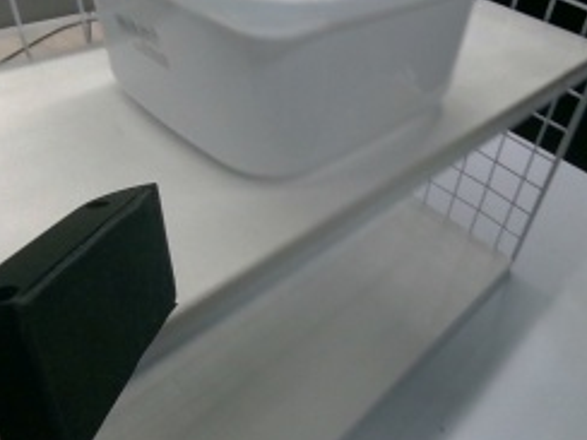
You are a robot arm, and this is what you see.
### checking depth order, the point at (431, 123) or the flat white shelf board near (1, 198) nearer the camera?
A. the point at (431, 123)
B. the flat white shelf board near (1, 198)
B.

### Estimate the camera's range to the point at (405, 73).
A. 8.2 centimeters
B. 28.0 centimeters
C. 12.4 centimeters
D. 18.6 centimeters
D.

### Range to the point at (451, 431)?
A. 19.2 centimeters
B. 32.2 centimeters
B.

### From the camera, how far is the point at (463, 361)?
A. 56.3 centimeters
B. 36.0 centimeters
B.

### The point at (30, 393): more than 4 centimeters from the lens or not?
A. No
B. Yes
B.

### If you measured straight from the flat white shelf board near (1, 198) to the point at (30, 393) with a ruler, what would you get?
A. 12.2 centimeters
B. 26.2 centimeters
A.

